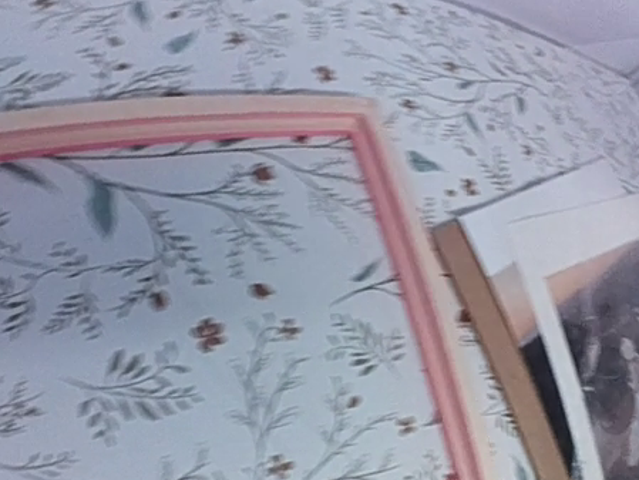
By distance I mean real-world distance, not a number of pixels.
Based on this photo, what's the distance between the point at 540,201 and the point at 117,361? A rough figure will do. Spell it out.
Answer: Three hundred fifty-nine millimetres.
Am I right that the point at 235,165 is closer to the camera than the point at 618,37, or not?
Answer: Yes.
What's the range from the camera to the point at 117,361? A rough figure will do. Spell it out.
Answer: Two hundred twenty millimetres.
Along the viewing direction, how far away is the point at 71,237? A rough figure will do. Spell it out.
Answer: Two hundred thirty-two millimetres.
